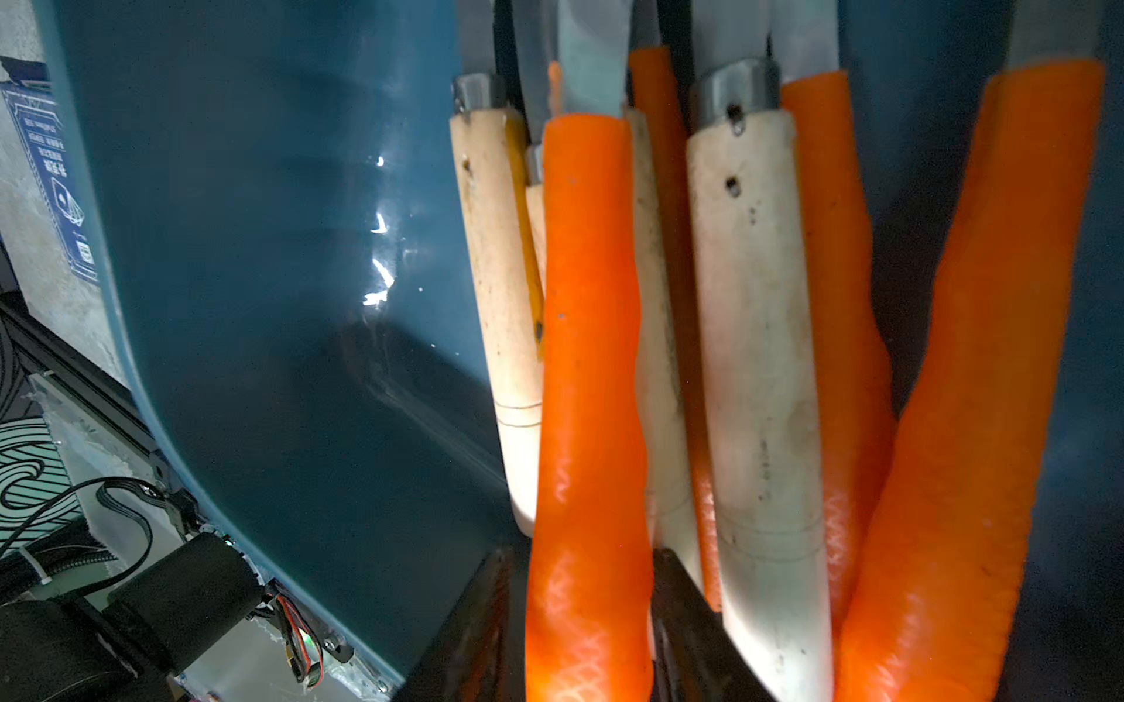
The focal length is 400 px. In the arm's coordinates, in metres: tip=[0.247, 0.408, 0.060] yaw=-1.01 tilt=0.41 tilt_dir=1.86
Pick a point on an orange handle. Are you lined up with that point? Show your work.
Orange handle: pixel (927, 627)
Going straight down, the gripper lands at: (575, 572)
Offset right in the image ≈ 0.071 m
Offset up in the image ≈ 0.005 m (measured parallel to the ground, though from here the point appears below the landing spot)
Image right, in the arm's axes = (cos(yaw), sin(yaw)) = (cos(-1.01), sin(-1.01)) = (0.532, -0.847)
Image up, in the arm's axes = (-sin(yaw), cos(yaw)) = (0.847, 0.532)
Move = offset right × image right + offset up × image up = 0.071 × (0.532, -0.847) + 0.005 × (0.847, 0.532) = (0.042, -0.057) m
New position = tip + move = (0.247, 0.408) + (0.042, -0.057) = (0.289, 0.351) m
Distance to move = √(0.042² + (-0.057)²) = 0.071 m
Lined up (within 0.02 m)? 0.071 ≥ 0.02, so no
